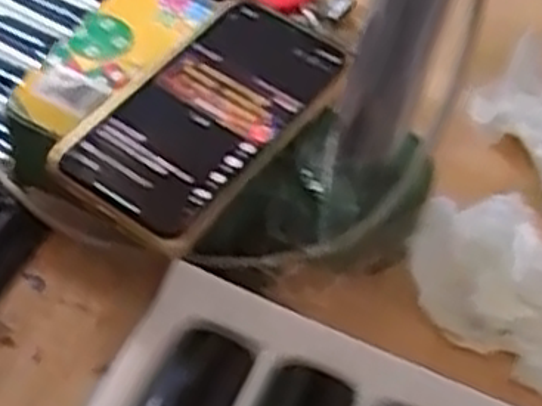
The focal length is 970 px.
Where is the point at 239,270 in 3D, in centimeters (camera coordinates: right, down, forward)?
(-1.4, 3.1, 44.4)

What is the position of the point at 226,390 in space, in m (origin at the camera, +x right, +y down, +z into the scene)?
(-0.019, 0.079, 0.406)

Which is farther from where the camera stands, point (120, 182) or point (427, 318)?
point (427, 318)

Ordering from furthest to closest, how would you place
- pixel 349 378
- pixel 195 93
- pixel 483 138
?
pixel 483 138 > pixel 195 93 > pixel 349 378

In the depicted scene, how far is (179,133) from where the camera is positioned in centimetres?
44.4

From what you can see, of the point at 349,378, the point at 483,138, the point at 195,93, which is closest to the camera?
the point at 349,378

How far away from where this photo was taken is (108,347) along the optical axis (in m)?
0.430

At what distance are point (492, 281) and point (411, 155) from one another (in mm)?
68

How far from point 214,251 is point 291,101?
0.262 ft

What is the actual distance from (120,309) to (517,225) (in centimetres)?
17.8

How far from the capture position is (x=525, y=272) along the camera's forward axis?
425mm

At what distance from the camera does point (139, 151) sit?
1.421 feet

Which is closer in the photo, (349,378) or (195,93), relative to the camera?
(349,378)

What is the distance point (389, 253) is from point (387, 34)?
105mm

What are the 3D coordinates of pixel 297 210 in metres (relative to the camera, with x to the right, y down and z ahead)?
(0.012, 0.003, 0.450)

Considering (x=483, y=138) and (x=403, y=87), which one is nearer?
(x=403, y=87)

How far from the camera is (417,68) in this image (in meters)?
0.409

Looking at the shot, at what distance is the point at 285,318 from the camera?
420 millimetres

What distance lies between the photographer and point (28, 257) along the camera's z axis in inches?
17.80

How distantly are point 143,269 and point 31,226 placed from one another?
6.0cm

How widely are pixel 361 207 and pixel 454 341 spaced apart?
3.09 inches

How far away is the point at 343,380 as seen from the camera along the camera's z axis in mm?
415

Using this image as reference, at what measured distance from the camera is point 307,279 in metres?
0.450
